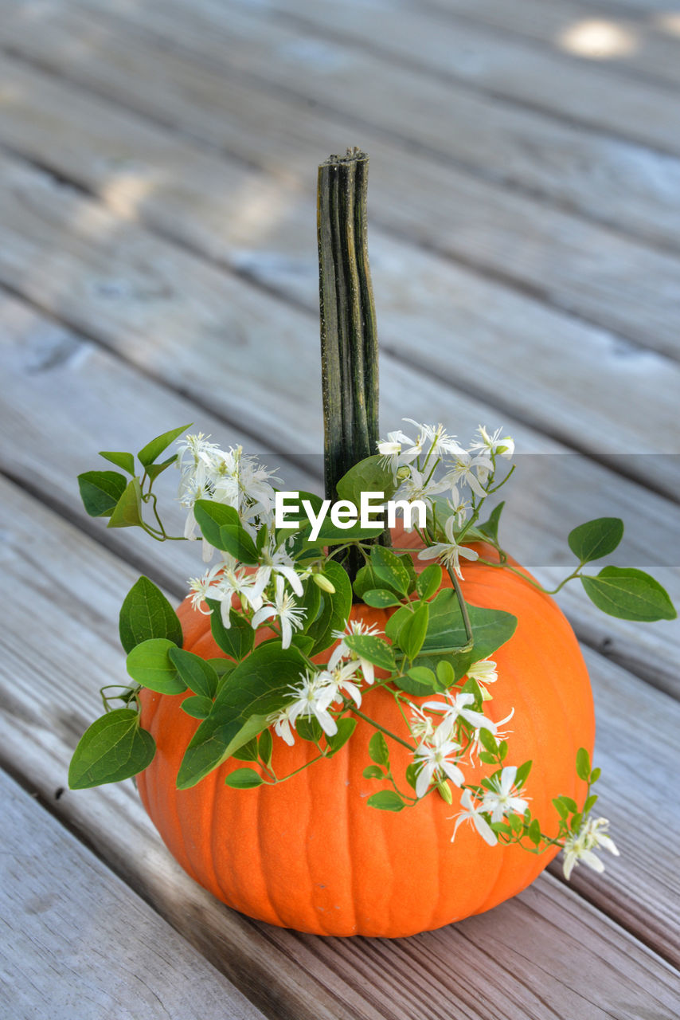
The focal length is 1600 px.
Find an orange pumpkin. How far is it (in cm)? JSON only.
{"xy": [330, 814], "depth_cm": 65.4}
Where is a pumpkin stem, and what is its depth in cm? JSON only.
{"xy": [345, 323], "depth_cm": 64.1}
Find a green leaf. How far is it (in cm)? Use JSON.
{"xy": [243, 708], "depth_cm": 61.8}
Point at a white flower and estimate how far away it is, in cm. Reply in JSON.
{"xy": [437, 760], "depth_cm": 59.2}
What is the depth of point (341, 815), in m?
0.654
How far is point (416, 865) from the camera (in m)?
0.657
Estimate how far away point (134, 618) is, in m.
0.662
